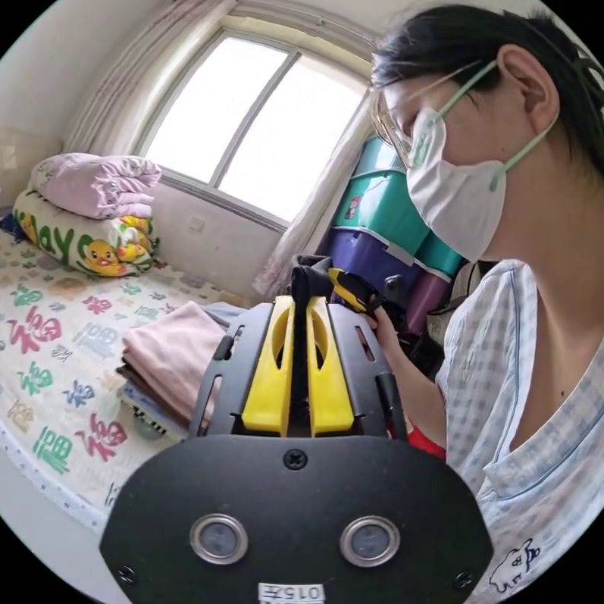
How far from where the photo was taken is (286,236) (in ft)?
4.086

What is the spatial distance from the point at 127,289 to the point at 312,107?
1.762 m

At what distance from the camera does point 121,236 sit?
758mm

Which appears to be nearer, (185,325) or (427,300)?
(185,325)

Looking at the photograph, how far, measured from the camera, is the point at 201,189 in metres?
1.255

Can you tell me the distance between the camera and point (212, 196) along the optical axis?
1.267 m

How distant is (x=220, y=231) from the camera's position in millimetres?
1311

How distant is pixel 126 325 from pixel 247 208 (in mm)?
1043

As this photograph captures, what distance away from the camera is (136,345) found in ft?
1.390

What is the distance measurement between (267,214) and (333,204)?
0.465 meters

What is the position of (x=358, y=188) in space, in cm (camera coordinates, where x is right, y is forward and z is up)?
(31.5, 104.5, 62.2)

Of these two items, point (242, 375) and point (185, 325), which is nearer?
point (242, 375)

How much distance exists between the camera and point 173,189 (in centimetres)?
115.1

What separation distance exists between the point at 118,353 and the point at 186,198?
3.634ft

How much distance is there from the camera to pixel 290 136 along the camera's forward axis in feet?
4.240

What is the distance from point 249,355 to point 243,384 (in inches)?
0.55

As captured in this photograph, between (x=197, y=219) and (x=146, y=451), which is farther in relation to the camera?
(x=197, y=219)

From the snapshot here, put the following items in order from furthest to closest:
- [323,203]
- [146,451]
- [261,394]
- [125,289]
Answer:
1. [323,203]
2. [125,289]
3. [146,451]
4. [261,394]

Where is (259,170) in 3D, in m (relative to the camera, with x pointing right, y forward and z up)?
(-0.314, 1.362, 0.963)

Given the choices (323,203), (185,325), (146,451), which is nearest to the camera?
(146,451)

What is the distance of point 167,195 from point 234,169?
527 mm

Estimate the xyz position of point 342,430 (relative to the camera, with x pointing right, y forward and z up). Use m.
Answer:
(0.013, 0.062, -0.042)

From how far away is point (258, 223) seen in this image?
132.9 cm
